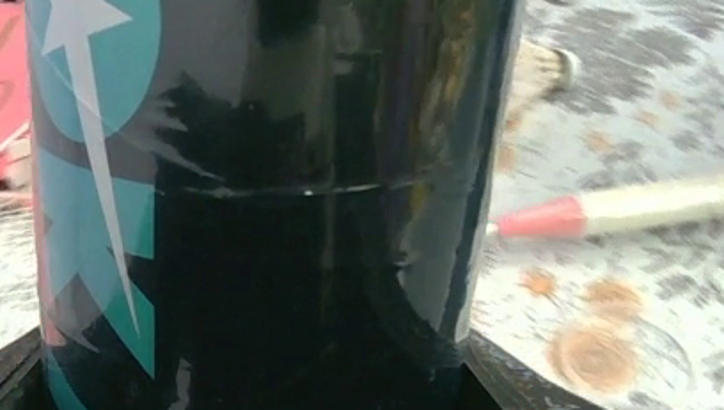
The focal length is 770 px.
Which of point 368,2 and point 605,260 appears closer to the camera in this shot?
point 368,2

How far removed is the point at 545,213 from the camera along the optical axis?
43.3 cm

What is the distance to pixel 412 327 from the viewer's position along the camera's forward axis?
9.5 centimetres

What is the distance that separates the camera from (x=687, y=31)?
631mm

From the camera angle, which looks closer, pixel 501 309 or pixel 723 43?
pixel 501 309

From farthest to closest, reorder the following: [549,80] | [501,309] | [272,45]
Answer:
1. [549,80]
2. [501,309]
3. [272,45]

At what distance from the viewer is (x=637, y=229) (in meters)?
0.462

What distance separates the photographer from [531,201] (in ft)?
1.584

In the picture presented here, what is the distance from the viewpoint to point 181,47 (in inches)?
3.01

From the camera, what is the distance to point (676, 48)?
2.004 feet

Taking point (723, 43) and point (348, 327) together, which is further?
point (723, 43)

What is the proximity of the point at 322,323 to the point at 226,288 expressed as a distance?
0.039ft

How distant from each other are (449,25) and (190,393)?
51mm

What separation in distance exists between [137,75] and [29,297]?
0.388m

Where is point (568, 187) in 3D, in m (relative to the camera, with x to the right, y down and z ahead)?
(0.125, -0.010, 0.492)

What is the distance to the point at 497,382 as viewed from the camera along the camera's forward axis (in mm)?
113

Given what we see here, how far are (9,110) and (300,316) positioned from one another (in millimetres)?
488

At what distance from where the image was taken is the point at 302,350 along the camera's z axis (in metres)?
0.088

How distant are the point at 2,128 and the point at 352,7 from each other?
0.477 m

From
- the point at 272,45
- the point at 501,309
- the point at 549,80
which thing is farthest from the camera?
the point at 549,80

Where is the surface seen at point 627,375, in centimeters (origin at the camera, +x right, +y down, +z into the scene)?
(12.8, 8.4, 38.6)

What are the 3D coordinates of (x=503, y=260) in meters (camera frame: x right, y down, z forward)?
(0.078, 0.032, 0.444)

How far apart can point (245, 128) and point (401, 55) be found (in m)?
0.018
